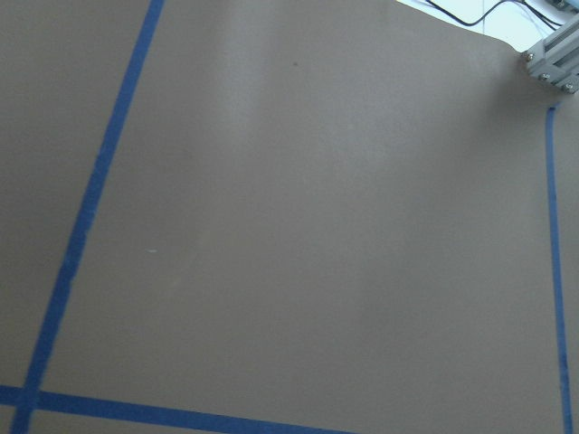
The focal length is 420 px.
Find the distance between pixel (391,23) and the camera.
I'd estimate 410 millimeters.
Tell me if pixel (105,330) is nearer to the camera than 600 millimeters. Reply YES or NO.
YES
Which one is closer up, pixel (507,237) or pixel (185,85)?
Pixel (185,85) is the nearer one.
